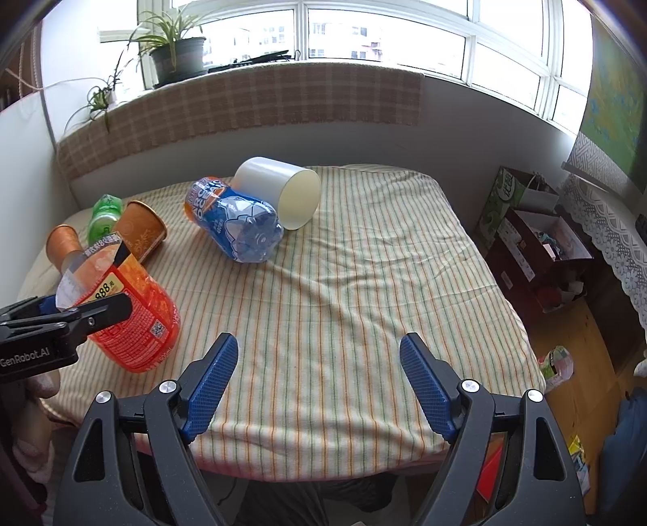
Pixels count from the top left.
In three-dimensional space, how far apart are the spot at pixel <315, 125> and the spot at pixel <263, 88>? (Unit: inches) about 5.1 inches
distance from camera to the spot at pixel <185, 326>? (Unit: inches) about 8.0 inches
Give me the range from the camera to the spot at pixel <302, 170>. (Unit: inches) about 9.8 inches
